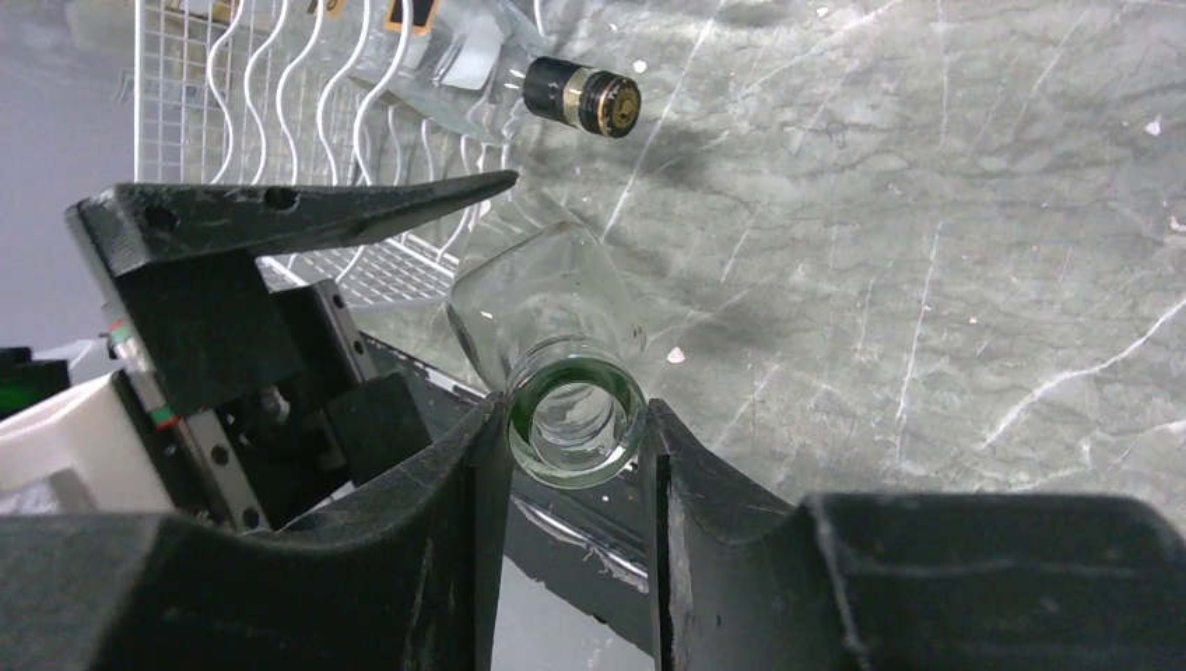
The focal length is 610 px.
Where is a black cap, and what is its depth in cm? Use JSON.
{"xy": [599, 105], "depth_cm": 27.7}
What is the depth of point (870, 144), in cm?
26.7
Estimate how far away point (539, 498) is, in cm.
41.7
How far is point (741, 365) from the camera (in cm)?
31.8
